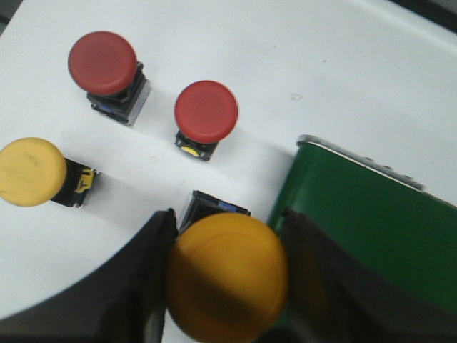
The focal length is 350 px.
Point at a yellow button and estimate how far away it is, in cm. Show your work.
Pixel: (32, 163)
Opposite edges: (33, 137), (33, 205)
Size in the image = 205 − 137 = 68 px
True size ≈ 3.7 cm
Depth = focal length × true size / size in the image = 350 × 3.7 / 68 = 19.0 cm
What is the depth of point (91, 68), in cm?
20.2
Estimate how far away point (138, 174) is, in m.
0.270
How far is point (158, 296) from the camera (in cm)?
10.1
